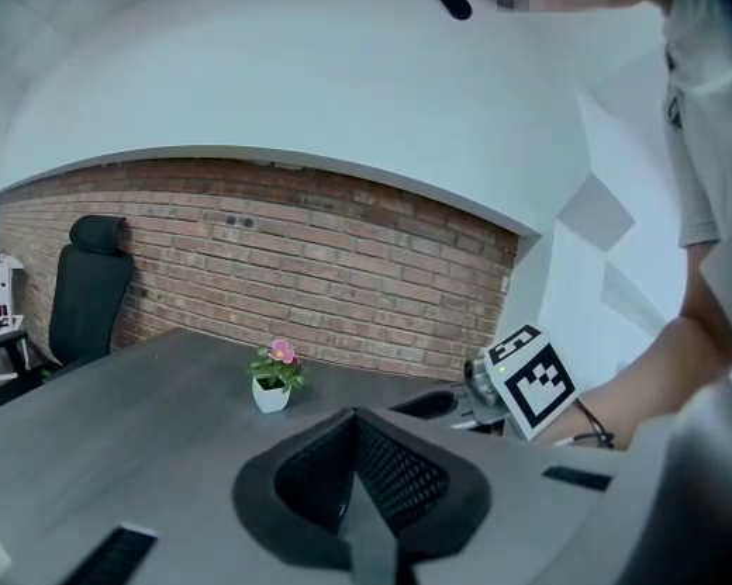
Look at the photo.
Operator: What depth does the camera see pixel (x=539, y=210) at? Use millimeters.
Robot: Approx. 678 millimeters
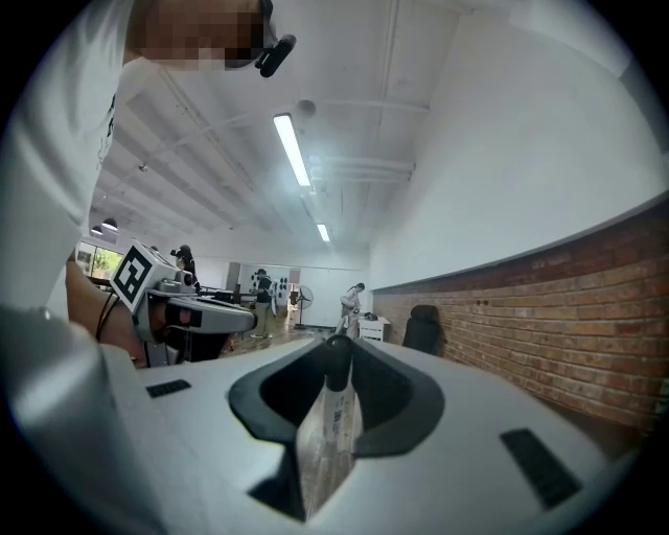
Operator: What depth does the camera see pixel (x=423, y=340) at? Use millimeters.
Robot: Approx. 1331 millimeters
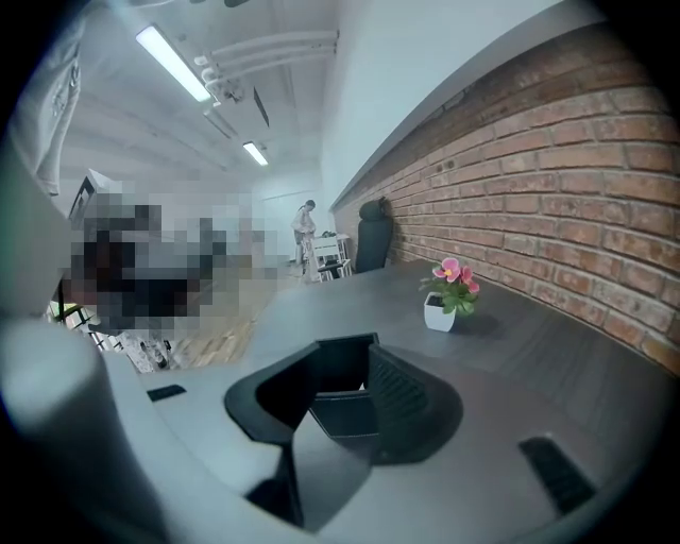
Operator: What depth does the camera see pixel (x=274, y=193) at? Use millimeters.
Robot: Approx. 4083 millimeters
